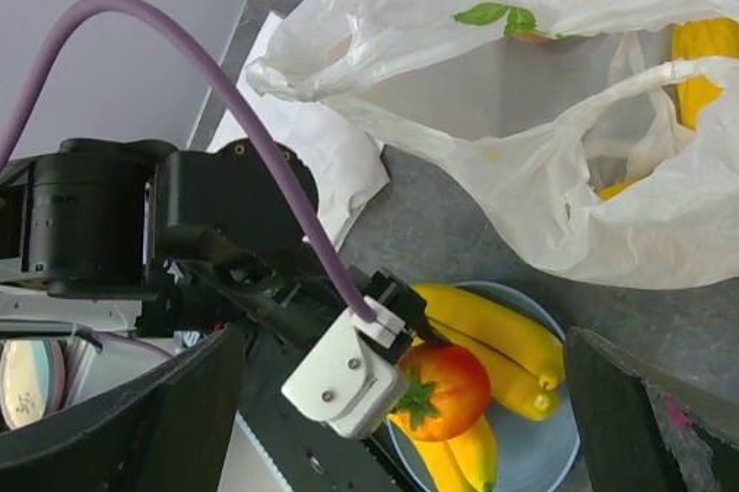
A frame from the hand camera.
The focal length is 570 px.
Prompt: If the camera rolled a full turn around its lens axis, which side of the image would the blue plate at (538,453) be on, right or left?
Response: right

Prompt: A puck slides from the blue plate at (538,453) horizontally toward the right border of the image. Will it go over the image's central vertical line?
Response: no

